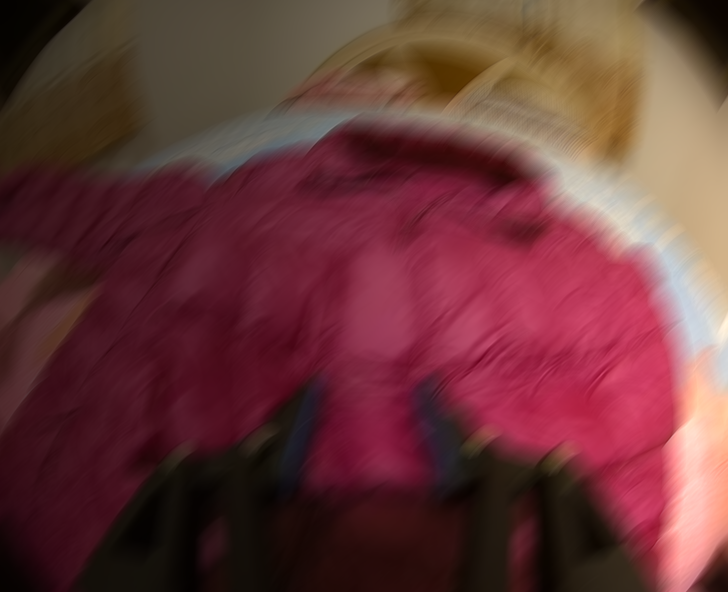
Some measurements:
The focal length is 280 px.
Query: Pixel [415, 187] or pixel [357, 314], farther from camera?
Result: pixel [415, 187]
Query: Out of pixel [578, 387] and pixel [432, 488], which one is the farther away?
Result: pixel [578, 387]
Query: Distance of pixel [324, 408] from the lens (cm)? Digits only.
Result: 10.6
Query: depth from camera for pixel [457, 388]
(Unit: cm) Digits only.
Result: 11.1
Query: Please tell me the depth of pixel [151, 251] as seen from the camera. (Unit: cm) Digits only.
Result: 15.9
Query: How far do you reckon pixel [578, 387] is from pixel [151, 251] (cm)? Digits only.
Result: 28.2
